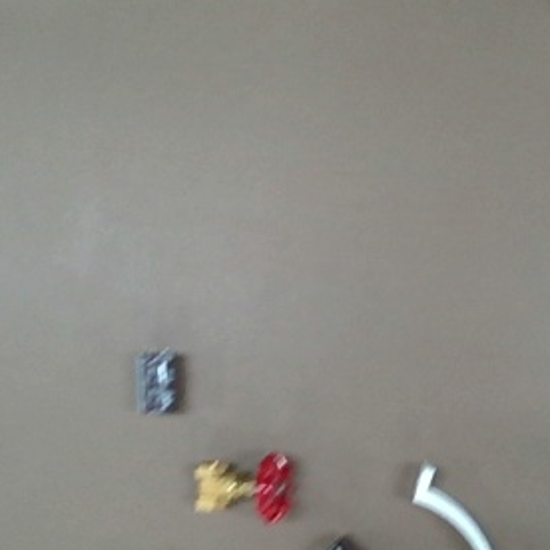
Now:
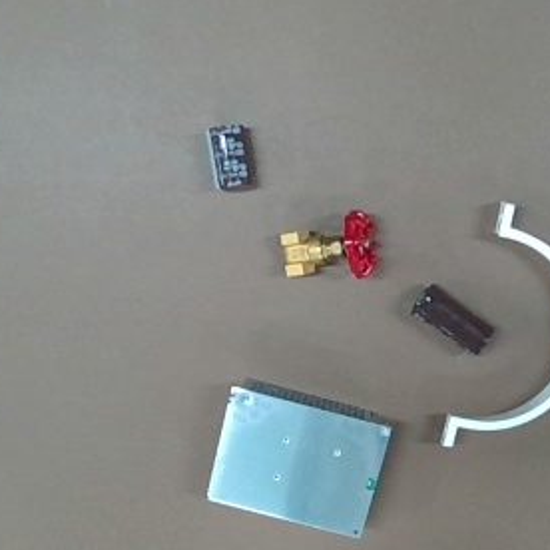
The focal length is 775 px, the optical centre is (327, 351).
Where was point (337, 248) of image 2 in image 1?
[252, 489]
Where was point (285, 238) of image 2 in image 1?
[201, 470]
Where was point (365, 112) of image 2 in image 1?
[299, 356]
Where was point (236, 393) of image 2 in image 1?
out of view
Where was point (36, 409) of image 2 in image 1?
out of view
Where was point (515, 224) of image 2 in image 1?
[433, 486]
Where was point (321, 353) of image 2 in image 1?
out of view
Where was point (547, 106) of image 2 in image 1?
[477, 376]
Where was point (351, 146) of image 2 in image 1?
[281, 387]
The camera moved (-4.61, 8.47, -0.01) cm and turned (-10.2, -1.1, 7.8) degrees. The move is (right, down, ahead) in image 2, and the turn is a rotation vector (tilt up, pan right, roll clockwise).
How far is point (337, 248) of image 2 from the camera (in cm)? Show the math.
Match in image 1: (252, 489)
Lens distortion: small
With the camera's turn undone = (252, 489) rotated by (10.2, 1.1, -7.8) degrees = (278, 358)
Shift in y = 358 - 248 = 110 px
Pixels from centre = 358 - 351 = 7 px
Depth = (focal length · move down - pixels from centre · move ahead) / shift = (775 · 8.47 - 7 · (-0.01)) / 110 = (6564.25 - (-0.07)) / 110 = 6564.32 / 110 = 59.7 cm
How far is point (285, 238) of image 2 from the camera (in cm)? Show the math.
Match in image 1: (201, 470)
Lens distortion: small
With the camera's turn undone = (201, 470) rotated by (10.2, 1.1, -7.8) degrees = (225, 346)
Shift in y = 346 - 238 = 108 px
Pixels from centre = 346 - 351 = -5 px
Depth = (focal length · move down - pixels from centre · move ahead) / shift = (775 · 8.47 - (-5) · (-0.01)) / 108 = (6564.25 - 0.05) / 108 = 6564.2 / 108 = 60.8 cm
